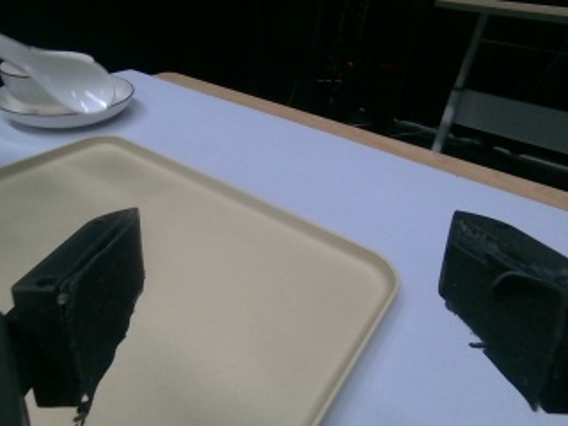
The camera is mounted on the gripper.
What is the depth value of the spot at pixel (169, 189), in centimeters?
38.2 cm or so.
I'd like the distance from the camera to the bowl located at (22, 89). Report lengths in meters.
Roughly 0.444 m from the viewpoint.
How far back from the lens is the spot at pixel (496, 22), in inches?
Estimated at 64.0 in.
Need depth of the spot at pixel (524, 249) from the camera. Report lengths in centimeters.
That's 7.5 cm.
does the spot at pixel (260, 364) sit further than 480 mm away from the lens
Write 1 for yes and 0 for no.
0
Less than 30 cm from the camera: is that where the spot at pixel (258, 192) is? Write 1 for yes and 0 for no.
0
